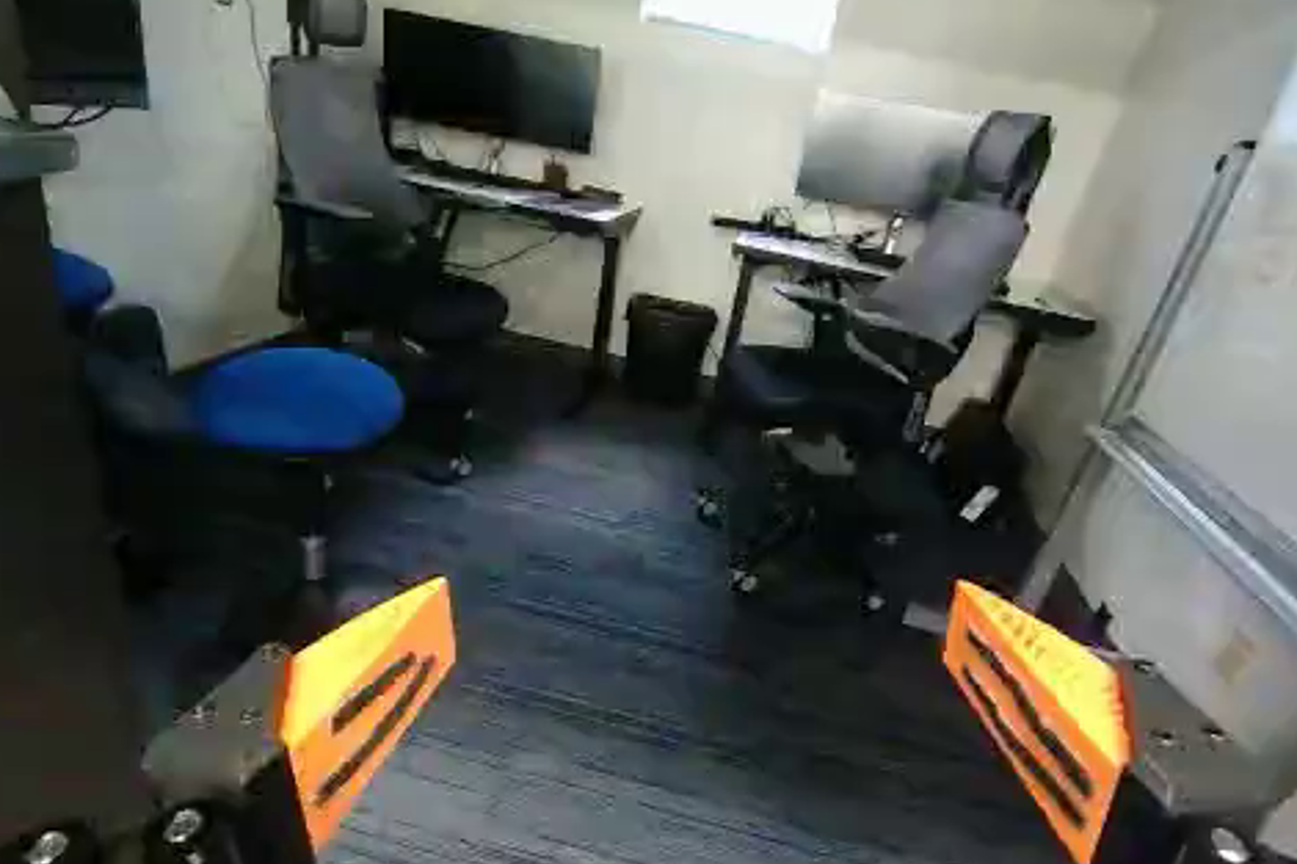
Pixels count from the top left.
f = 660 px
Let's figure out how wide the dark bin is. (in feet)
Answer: 1
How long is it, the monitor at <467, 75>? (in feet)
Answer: 3
